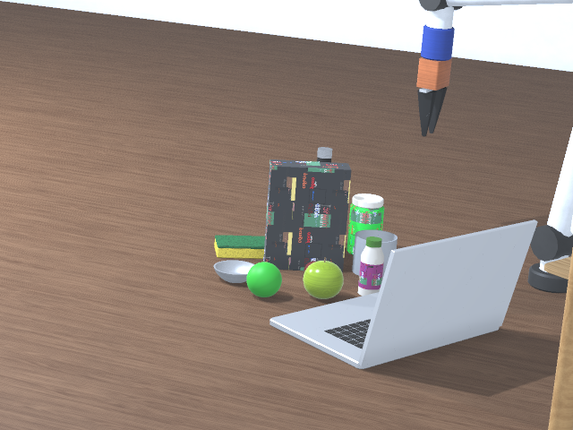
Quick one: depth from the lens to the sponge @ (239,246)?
2.66 m
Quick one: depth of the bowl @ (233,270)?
2.56 m
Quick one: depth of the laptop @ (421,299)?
2.16 m
